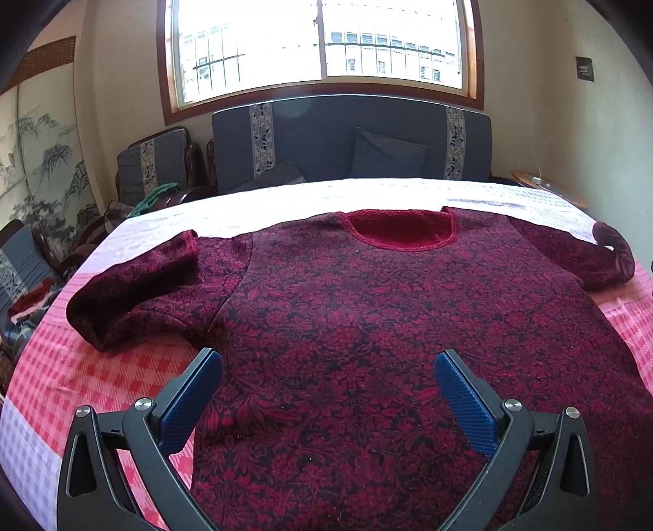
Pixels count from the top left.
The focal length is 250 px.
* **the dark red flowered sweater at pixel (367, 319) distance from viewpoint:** 18.9 cm.
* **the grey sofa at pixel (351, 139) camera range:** 106.7 cm.
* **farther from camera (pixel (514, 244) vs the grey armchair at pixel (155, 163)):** The grey armchair at pixel (155, 163).
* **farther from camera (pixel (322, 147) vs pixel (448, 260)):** Pixel (322, 147).
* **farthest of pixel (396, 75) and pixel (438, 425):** Pixel (396, 75).
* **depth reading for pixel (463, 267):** 24.3 cm.
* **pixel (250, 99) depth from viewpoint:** 108.5 cm.
